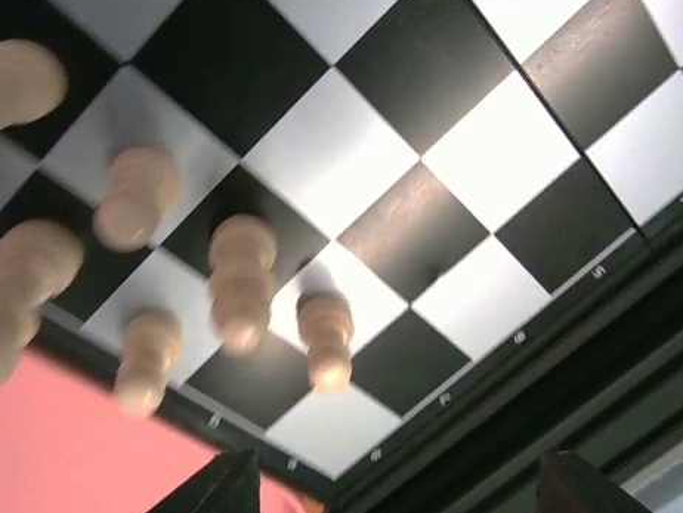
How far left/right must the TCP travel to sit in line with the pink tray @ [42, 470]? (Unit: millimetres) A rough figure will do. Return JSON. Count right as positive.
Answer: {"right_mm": -119}
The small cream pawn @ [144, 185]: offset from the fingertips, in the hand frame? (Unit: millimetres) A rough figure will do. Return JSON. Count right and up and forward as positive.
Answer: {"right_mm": -54, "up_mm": 38, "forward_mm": 45}
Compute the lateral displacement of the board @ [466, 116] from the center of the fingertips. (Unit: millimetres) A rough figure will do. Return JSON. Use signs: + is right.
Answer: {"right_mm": 16}
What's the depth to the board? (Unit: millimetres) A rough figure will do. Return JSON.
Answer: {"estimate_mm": 145}
